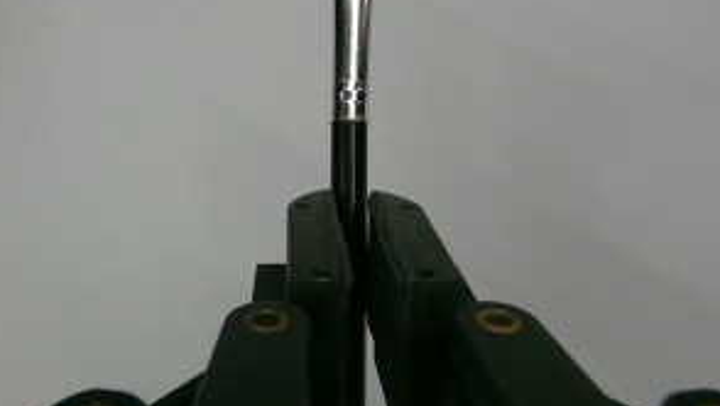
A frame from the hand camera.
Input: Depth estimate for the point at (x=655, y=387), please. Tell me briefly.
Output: It's roughly 17.3 centimetres from the lens.
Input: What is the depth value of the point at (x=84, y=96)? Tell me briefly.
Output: Approximately 21.9 centimetres.
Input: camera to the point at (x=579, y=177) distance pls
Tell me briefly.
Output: It's roughly 20.2 centimetres from the lens.
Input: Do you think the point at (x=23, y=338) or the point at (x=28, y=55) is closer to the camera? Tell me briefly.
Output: Going with the point at (x=23, y=338).
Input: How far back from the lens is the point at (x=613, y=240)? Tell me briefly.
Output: That's 19.2 centimetres.
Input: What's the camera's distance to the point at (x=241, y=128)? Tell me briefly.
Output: Estimated at 21.2 centimetres.
